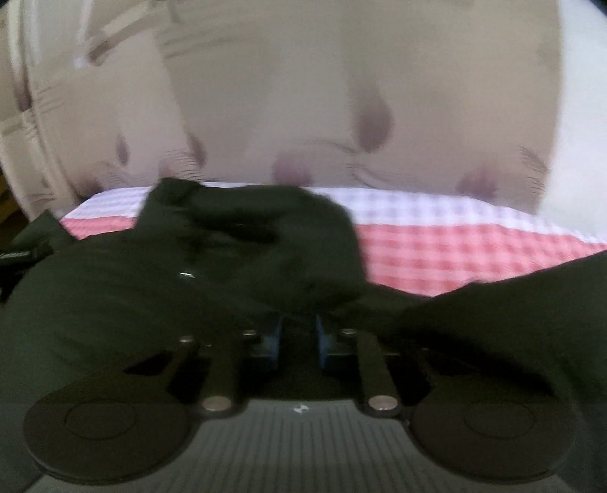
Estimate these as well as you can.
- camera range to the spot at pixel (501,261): 22 cm
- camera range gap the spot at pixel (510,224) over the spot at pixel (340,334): 15 cm
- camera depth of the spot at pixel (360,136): 30 cm
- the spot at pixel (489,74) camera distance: 19 cm
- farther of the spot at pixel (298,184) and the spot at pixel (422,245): the spot at pixel (298,184)
